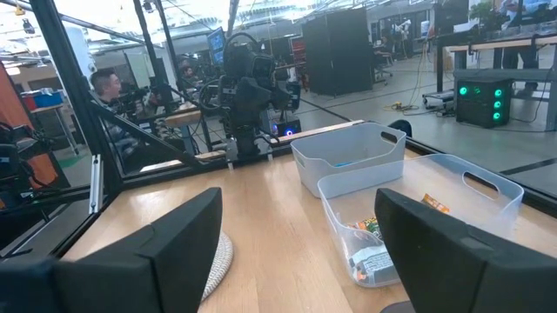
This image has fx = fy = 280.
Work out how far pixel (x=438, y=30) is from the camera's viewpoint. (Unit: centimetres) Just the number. 356.9
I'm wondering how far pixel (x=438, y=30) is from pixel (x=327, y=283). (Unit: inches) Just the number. 164.9
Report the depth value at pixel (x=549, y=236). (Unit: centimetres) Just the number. 32.5
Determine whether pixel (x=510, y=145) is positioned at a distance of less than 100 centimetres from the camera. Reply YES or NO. NO
